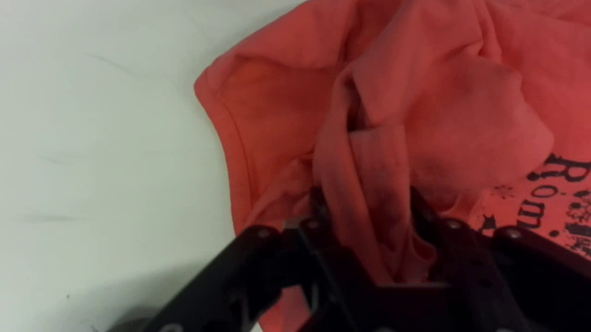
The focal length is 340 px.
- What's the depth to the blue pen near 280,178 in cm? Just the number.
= Not in view
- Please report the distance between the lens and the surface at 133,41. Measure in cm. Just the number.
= 20.3
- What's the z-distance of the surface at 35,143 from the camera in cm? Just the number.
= 21.1
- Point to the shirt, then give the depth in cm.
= 461,120, 15.2 centimeters
